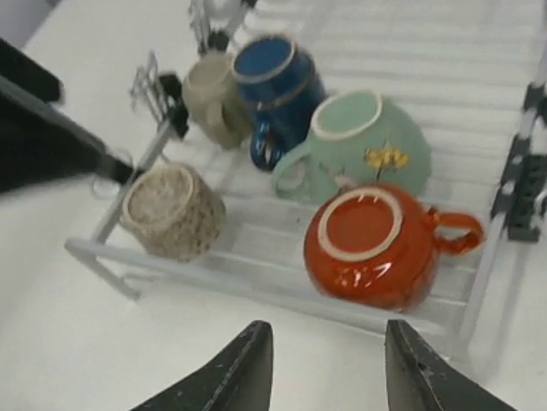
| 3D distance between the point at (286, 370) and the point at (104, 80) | 45.7 cm |
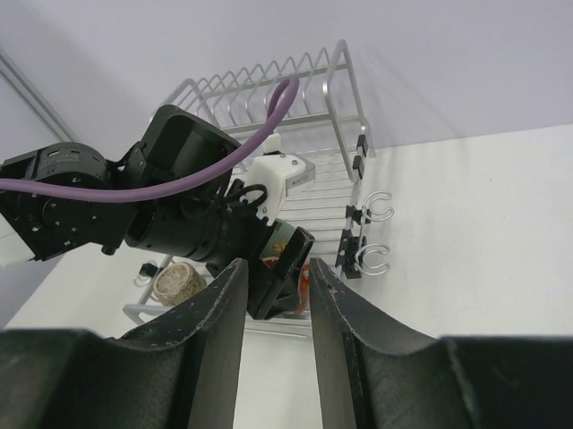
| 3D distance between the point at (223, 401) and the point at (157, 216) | 20.8 cm |
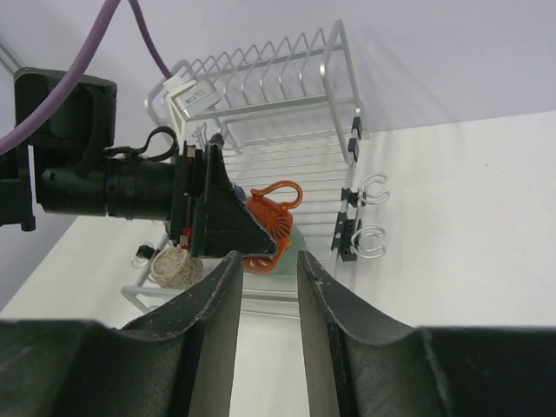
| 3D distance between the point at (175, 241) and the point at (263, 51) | 43.0 cm |
